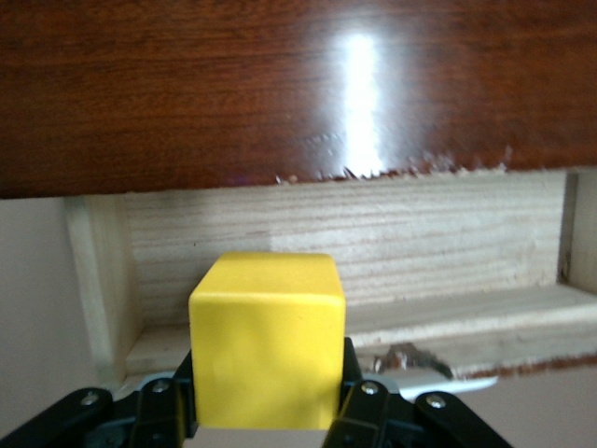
**Could you estimate how far the yellow block at <266, 312> is from the camera?
[A] 70 mm
[B] 116 mm**
[B] 116 mm

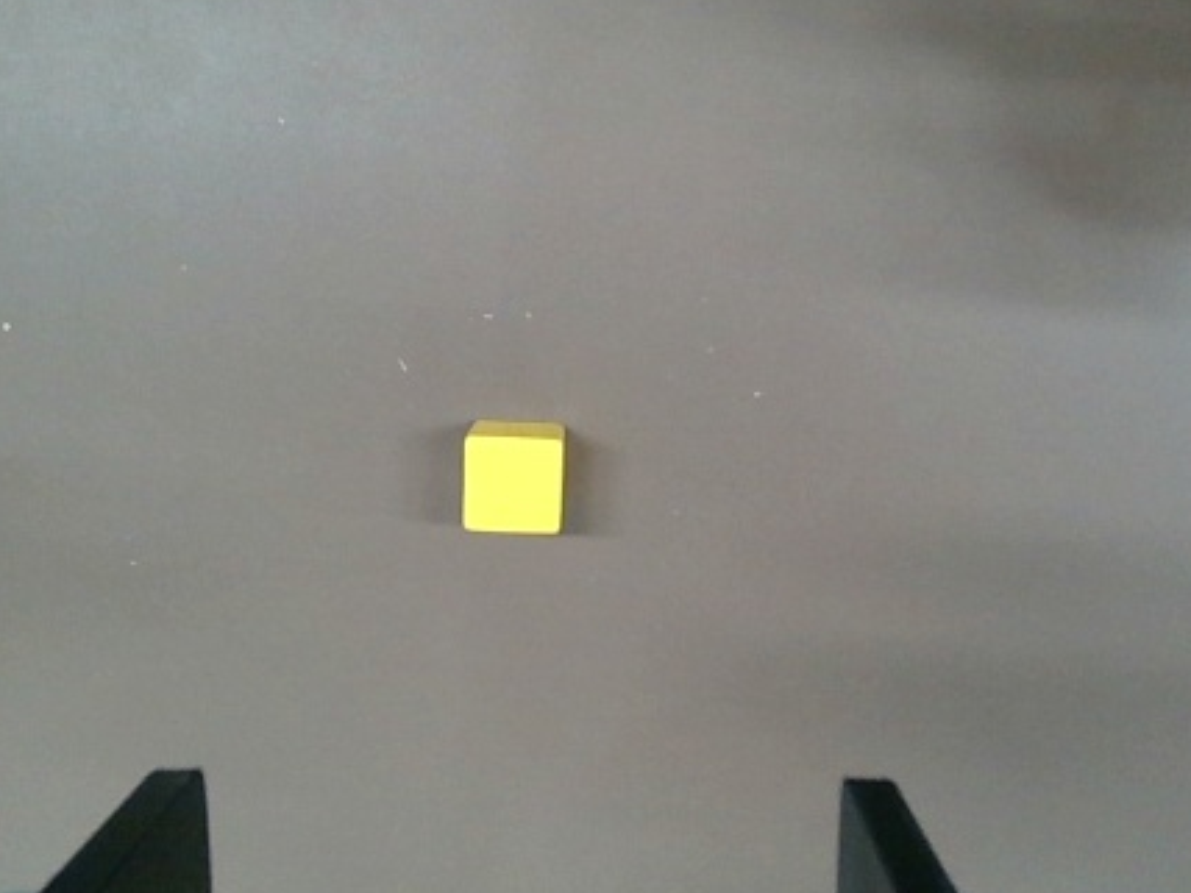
**Could you estimate how far the yellow block at <516, 463> is from the camera?
[A] 545 mm
[B] 1005 mm
[C] 1855 mm**
[A] 545 mm

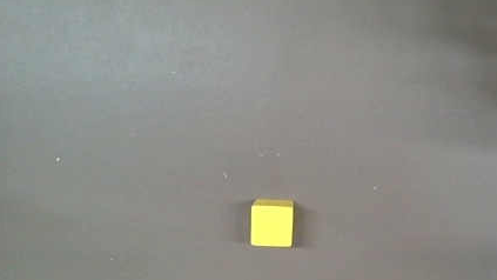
**Could you estimate how far the yellow block at <273, 217> is from the camera?
[A] 868 mm
[B] 2207 mm
[C] 1384 mm
[D] 545 mm**
[D] 545 mm

